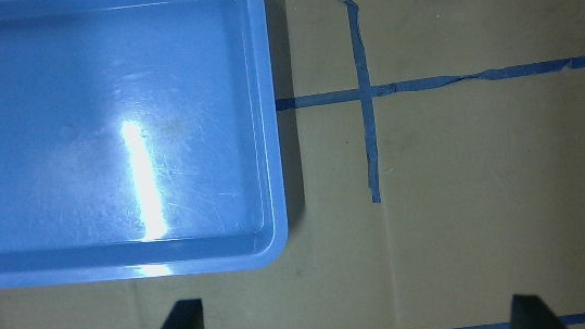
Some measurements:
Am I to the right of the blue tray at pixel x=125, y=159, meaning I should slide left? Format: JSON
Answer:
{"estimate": true}
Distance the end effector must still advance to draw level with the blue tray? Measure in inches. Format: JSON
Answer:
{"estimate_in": 12.1}
